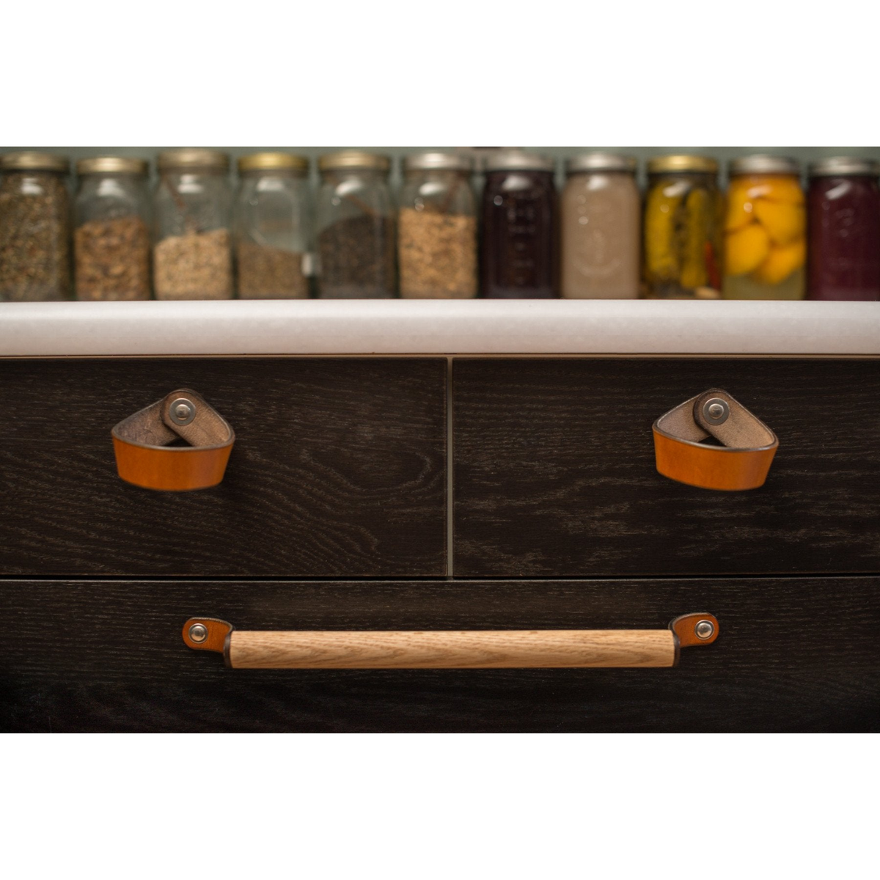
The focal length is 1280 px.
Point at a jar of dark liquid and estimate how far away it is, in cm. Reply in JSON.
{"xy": [518, 228], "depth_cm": 145.8}
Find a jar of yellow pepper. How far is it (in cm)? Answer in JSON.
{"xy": [764, 229], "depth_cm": 146.0}
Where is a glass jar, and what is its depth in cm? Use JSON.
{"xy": [192, 225], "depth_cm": 147.7}
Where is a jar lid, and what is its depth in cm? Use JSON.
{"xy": [764, 166], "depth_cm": 145.9}
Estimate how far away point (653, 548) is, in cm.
141.2
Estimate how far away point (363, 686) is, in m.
1.433
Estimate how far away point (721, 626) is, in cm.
142.6
